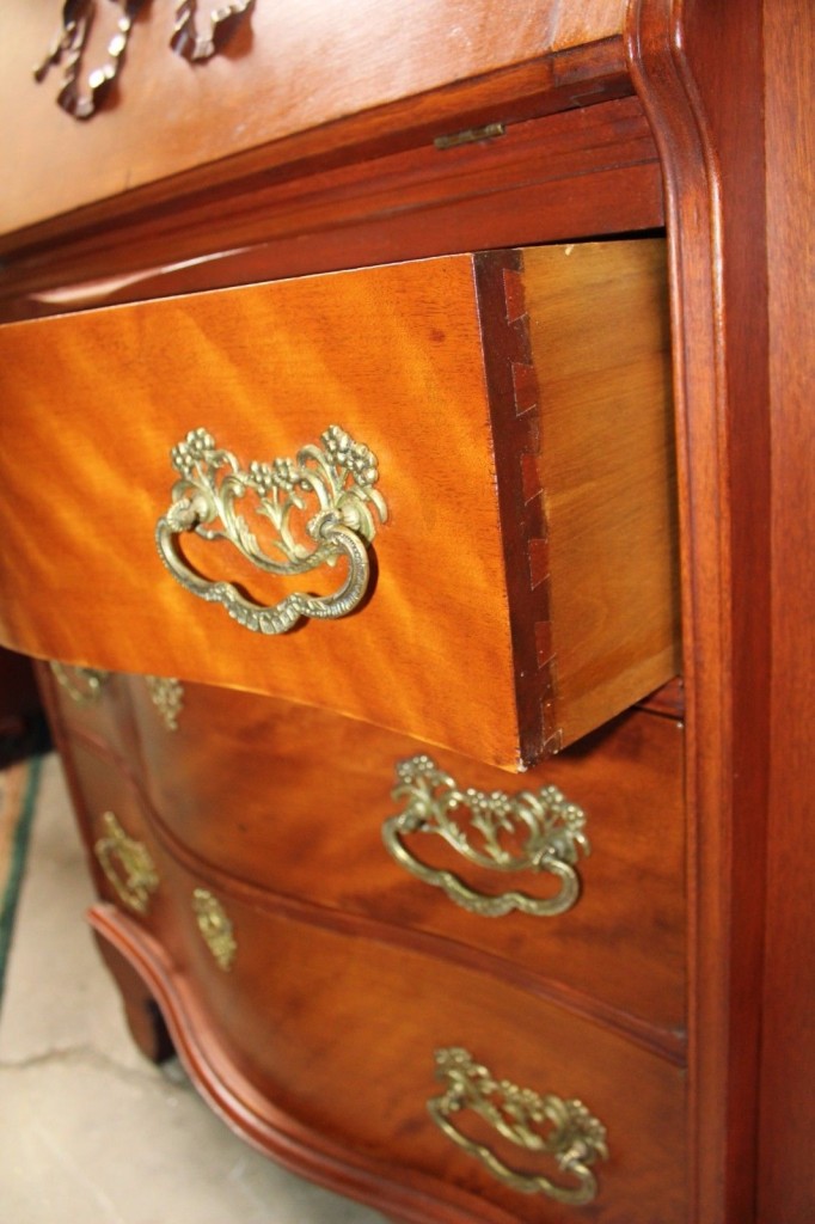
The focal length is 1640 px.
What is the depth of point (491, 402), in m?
0.648
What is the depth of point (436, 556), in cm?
68.5
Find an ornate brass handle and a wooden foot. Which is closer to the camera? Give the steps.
Ornate brass handle: at (295, 510), depth: about 72.3 cm
Wooden foot: at (138, 1005), depth: about 138.7 cm
Compare the depths: 72.3 < 138.7
Answer: ornate brass handle
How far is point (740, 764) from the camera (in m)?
0.753
